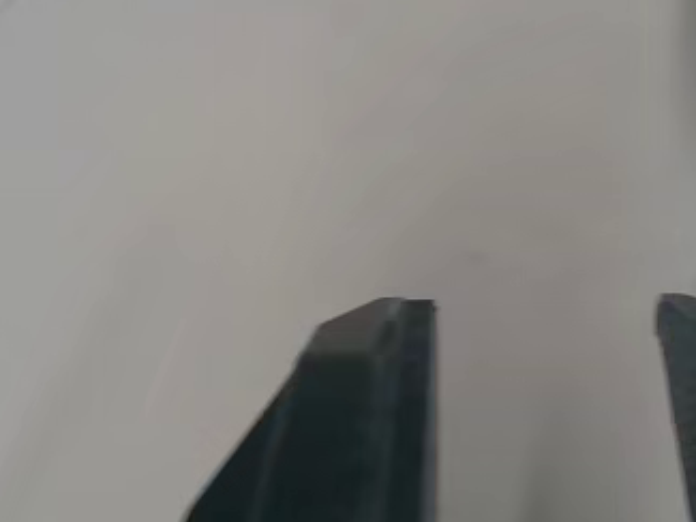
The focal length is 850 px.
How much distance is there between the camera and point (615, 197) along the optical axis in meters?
0.17

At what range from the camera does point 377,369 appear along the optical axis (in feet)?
0.24

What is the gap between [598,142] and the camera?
184 millimetres

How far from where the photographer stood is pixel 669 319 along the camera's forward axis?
0.09 metres

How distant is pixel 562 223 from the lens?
0.571ft

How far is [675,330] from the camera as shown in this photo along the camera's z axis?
9.0cm

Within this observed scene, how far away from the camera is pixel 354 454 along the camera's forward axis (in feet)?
0.21

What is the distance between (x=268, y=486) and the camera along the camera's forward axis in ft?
0.21

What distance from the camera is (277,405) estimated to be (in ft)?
0.24
